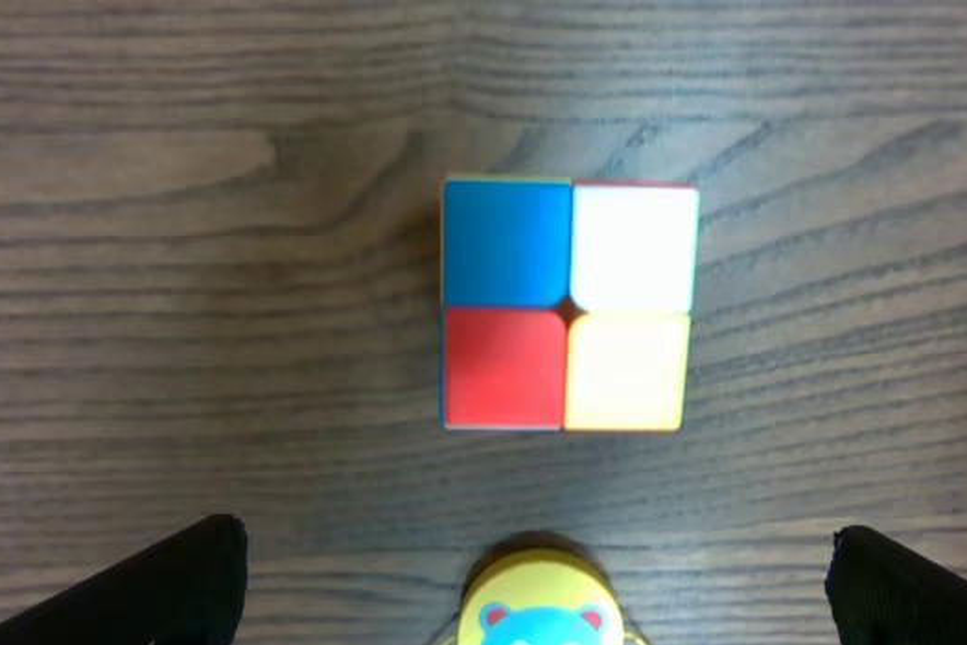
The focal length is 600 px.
| lens-to-cube @ (x=566, y=251) distance | 4.5 inches |
| the cube @ (x=566, y=251) lateral position vs fingertips | right by 0.2 inches |
